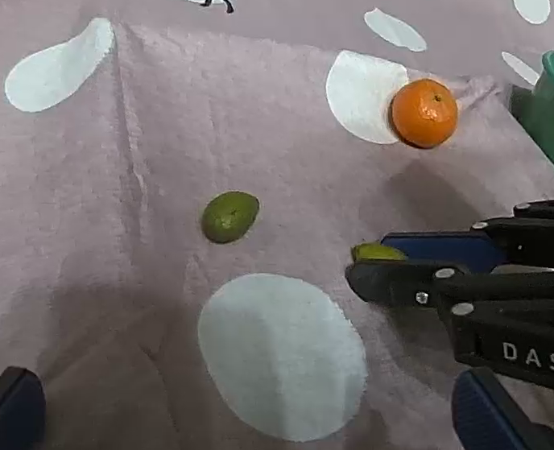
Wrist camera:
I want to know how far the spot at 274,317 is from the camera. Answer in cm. 18.7 cm or so.
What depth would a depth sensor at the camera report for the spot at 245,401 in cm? It's about 15.7 cm away.
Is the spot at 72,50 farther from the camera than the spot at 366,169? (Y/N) N
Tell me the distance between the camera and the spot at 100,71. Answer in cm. The camera is 21.0 cm from the spot at 100,71.
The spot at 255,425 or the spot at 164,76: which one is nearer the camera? The nearer one is the spot at 255,425.
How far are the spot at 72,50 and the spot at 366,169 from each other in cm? About 17.5 cm.
